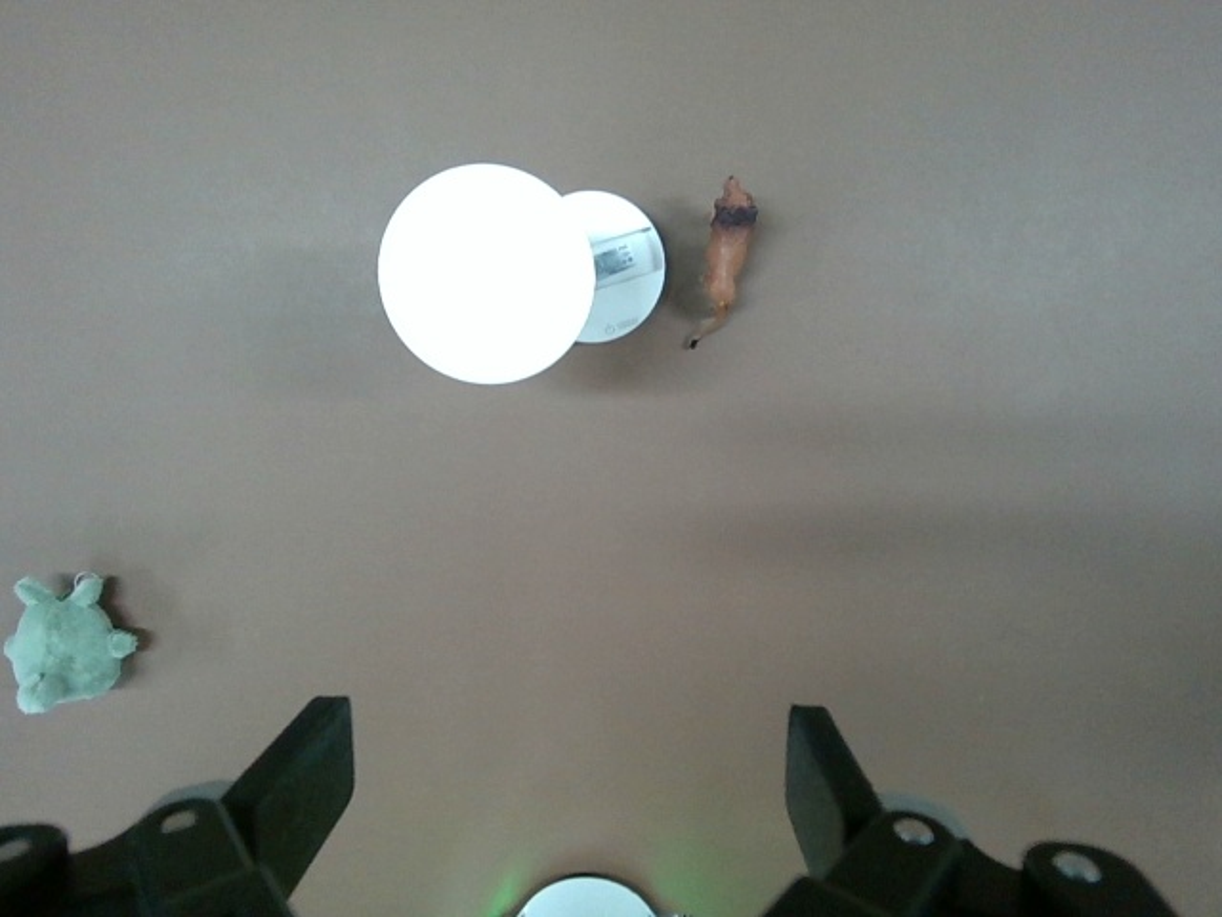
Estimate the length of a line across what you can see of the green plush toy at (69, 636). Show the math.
Actual span ≈ 9.9 cm
Edge pixels: (58, 592), (85, 700)
Span in pixels = √((85 − 58)² + (700 − 592)²) = 111 px
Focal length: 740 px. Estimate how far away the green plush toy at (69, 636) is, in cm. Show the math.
Distance from the camera = focal length × actual span ÷ span in pixels = 740 × 9.9 ÷ 111 = 66.0 cm
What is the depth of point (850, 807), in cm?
11.5
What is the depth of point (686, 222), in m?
0.61
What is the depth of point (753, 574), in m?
0.67
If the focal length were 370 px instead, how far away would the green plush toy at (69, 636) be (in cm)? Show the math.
Distance from the camera = focal length × actual span ÷ span in pixels = 370 × 9.9 ÷ 111 = 33.0 cm
